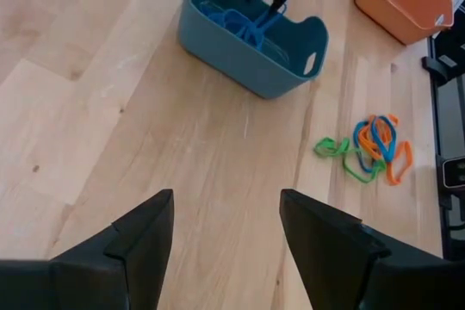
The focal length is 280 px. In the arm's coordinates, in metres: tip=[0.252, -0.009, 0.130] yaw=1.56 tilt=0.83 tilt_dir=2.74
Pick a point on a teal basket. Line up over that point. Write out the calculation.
Teal basket: at (267, 69)
Where the gripper would land: (150, 241)
Error right in the image ≈ 0.088 m
Error up in the image ≈ 0.157 m
Image right, in the arm's axes = (cos(yaw), sin(yaw)) = (cos(1.56), sin(1.56)) = (0.011, 1.000)
Image up, in the arm's axes = (-sin(yaw), cos(yaw)) = (-1.000, 0.011)
Move = error right * image right + error up * image up = 0.088 * (0.011, 1.000) + 0.157 * (-1.000, 0.011) = (-0.156, 0.090) m
Goal = tip + move = (0.252, -0.009) + (-0.156, 0.090) = (0.096, 0.081) m
Distance to move = sqrt((-0.156)^2 + 0.090^2) = 0.180 m
Lined up to begin with (within 0.02 m)? 0.180 >= 0.02, so no
